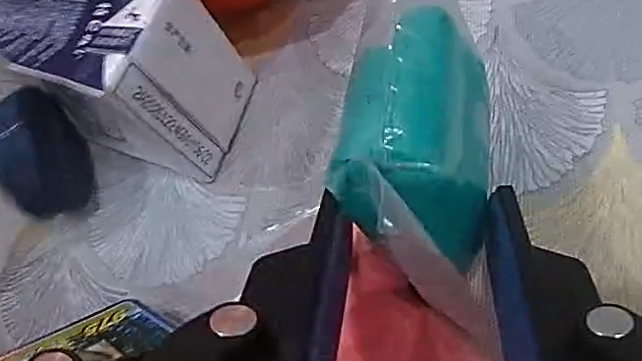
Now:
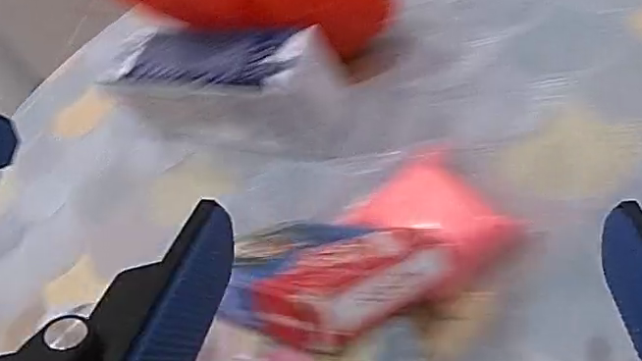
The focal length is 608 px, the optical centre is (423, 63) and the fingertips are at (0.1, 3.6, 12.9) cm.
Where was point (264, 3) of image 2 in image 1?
out of view
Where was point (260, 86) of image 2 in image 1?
[85, 70]
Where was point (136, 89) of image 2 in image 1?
out of view
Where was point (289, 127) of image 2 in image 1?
[142, 128]
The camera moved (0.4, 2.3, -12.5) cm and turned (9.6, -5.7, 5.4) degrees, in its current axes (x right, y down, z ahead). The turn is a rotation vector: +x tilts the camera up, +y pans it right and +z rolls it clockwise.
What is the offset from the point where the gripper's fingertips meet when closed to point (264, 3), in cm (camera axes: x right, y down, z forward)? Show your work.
In image 1: out of view, so can't triangulate
Estimated depth ~ 26.8 cm
Right of the camera ~ -7.2 cm
Down from the camera ~ -2.7 cm
From the fingertips = (right, down, depth) - fingertips = (-7.2, -2.7, 26.8) - (0.1, 3.6, 12.9) = (-7.3, -6.3, 13.9) cm
Between the fingers? no
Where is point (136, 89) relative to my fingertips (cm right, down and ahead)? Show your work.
In image 1: out of view, so can't triangulate
Estimated depth ~ 29.3 cm
Right of the camera ~ -15.0 cm
Down from the camera ~ 1.4 cm
From the fingertips = (right, down, depth) - fingertips = (-15.0, 1.4, 29.3) - (0.1, 3.6, 12.9) = (-15.1, -2.2, 16.4) cm
Between the fingers? no
